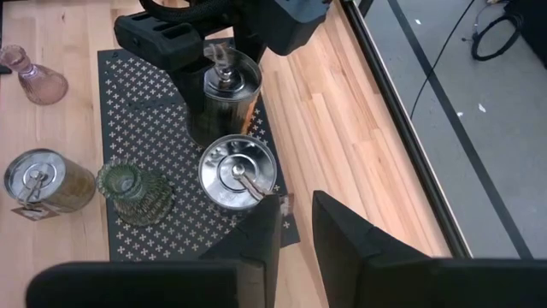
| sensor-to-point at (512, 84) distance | 1869 mm |
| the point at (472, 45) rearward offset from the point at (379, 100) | 1365 mm |
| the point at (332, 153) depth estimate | 537 mm |
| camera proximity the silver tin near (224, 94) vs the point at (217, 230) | the silver tin near (224, 94) |
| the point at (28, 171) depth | 375 mm |
